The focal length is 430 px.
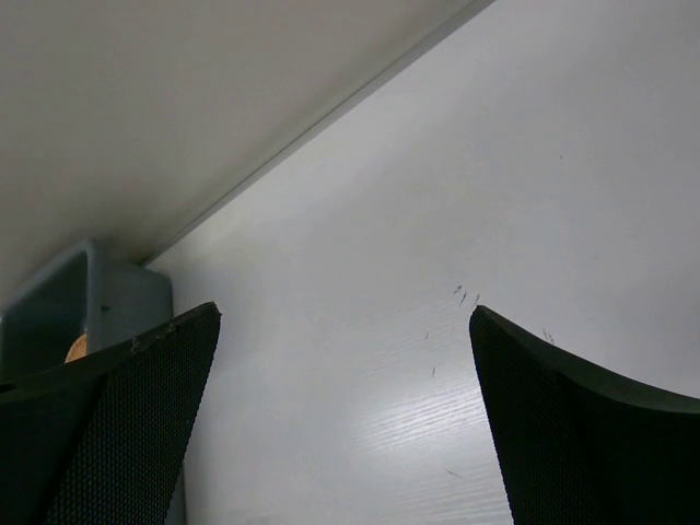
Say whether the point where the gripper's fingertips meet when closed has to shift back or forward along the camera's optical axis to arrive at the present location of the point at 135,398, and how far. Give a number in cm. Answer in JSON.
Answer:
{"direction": "back", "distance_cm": 5.4}

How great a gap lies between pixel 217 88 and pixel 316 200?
186 millimetres

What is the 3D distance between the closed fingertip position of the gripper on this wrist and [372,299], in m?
0.353

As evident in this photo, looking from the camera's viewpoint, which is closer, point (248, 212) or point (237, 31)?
point (237, 31)

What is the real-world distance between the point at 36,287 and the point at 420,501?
70.2cm

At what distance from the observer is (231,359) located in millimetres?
620

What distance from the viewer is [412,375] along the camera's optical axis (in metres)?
0.453

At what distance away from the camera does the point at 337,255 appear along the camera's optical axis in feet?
1.782

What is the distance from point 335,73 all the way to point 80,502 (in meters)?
0.562

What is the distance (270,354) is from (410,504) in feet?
0.838

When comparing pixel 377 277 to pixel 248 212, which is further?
pixel 248 212

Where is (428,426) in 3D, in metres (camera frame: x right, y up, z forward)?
(0.069, -0.169, 0.433)

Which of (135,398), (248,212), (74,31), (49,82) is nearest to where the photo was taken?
(135,398)

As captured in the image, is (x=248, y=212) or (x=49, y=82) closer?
(x=49, y=82)

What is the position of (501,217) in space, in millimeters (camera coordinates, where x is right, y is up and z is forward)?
(142, 42, 430)

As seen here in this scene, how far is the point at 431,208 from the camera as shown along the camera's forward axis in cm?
47.8

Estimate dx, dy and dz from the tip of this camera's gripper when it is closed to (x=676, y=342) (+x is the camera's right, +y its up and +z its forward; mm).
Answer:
(252, -46, 180)

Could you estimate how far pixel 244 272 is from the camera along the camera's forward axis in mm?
638

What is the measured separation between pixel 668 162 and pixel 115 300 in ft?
2.253

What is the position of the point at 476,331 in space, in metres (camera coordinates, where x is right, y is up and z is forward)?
(0.038, -0.024, 0.141)

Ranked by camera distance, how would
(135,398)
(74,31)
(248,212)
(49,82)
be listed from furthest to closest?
(248,212), (49,82), (74,31), (135,398)

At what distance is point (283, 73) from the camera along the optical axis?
21.22 inches

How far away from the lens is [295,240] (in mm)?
589

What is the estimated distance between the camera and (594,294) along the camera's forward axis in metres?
0.369

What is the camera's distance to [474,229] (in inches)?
17.48

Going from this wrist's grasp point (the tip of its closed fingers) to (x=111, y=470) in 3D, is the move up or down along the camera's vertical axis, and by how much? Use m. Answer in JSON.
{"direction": "down", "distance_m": 0.024}

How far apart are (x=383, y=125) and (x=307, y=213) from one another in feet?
0.503
